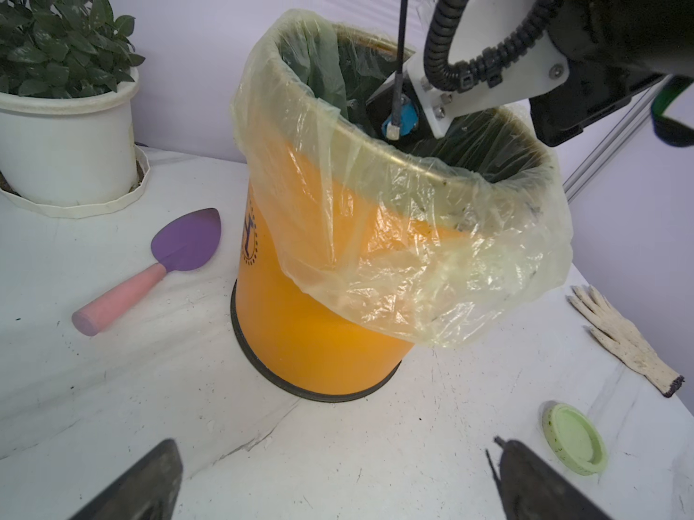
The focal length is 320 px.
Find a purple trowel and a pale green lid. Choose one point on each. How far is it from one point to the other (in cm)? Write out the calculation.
Purple trowel: at (185, 244), depth: about 40.3 cm
Pale green lid: at (571, 434), depth: about 41.8 cm
Difference across the image: about 55.3 cm
Depth difference = 41.8 - 40.3 = 1.5 cm
Total distance = sqrt(difference across the image^2 + depth difference^2) = sqrt(55.3^2 + 1.5^2) = 55.3 cm
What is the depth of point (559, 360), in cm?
51.1
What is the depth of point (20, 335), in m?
0.292
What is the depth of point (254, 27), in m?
0.449
